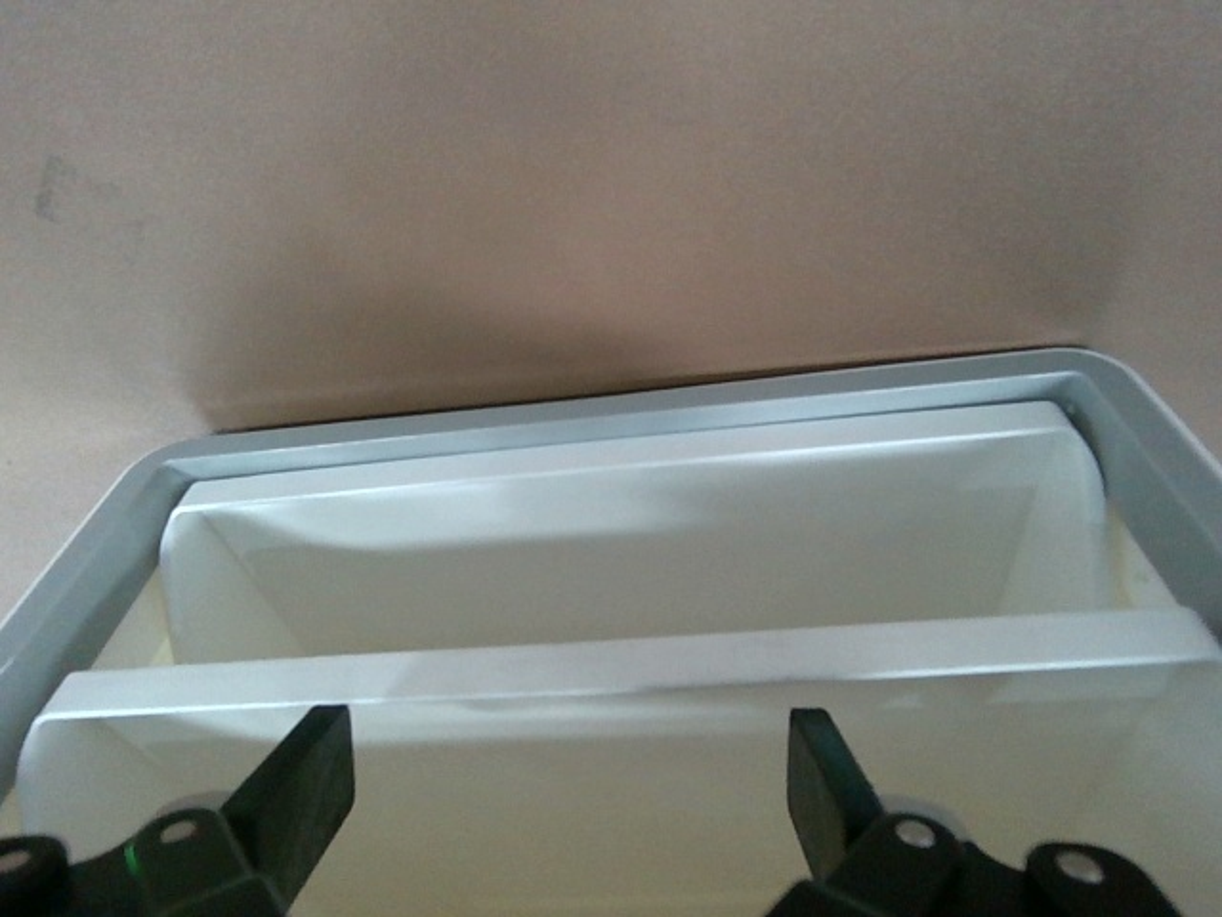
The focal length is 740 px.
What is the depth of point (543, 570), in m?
0.24
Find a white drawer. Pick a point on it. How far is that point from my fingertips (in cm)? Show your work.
Where the fingertips would meet: pixel (570, 746), depth ≈ 16.4 cm
White drawer: pixel (631, 537), depth ≈ 22.8 cm
Ahead = object depth − fingertip depth = 22.8 − 16.4 = 6.4 cm
Right of the fingertips ≈ 1.5 cm
Down from the fingertips ≈ -4.0 cm
Total distance = √(ahead² + right² + down²) = √(6.4² + 1.5² + (-4.0)²) = 7.7 cm
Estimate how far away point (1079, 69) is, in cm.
15.6
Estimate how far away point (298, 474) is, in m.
0.22
